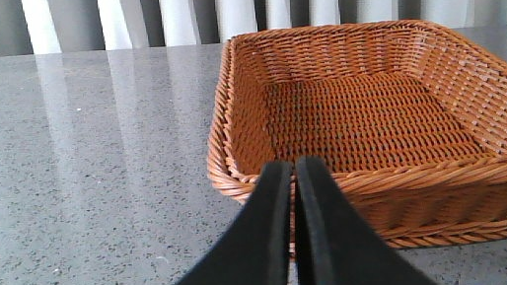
### How far is the brown wicker basket near (237, 102) laterally from where the fingertips are (cm)?
4.5cm to the left

